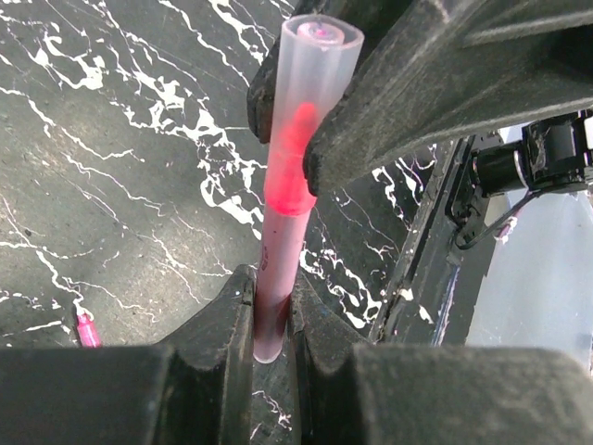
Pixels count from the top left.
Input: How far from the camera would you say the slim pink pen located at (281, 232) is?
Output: about 95 millimeters
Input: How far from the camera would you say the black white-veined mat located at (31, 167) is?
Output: about 225 millimeters
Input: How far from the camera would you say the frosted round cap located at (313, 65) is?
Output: about 65 millimeters
